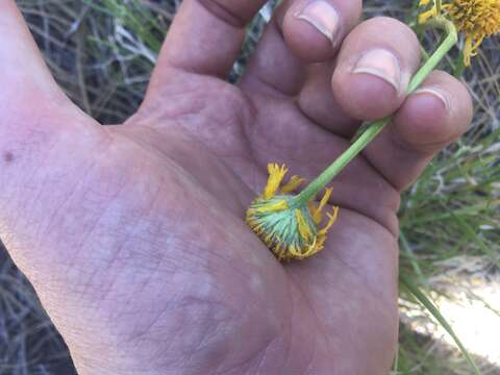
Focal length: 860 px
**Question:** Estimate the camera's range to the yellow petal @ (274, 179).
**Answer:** 0.196 meters.

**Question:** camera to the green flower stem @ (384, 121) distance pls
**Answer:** 0.183 meters.

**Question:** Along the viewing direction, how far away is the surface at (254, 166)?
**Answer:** 0.218 meters.

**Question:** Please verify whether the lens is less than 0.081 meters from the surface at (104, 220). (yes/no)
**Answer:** No.

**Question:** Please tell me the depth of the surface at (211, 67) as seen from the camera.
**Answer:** 0.230 meters.

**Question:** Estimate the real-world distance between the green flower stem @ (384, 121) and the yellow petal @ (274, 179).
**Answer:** 0.029 meters.

